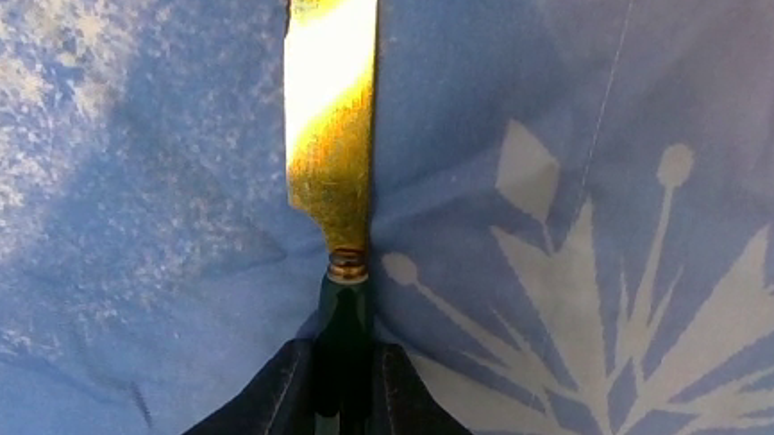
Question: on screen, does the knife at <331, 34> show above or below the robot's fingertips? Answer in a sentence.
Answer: In the 2D image, the knife at <331, 34> is above the robot's fingertips.

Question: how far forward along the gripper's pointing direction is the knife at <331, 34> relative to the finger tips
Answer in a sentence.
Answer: Looking down the gripper's axis, the fingertips are behind the knife at <331, 34> by 25 millimeters.

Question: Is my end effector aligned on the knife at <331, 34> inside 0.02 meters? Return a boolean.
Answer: False

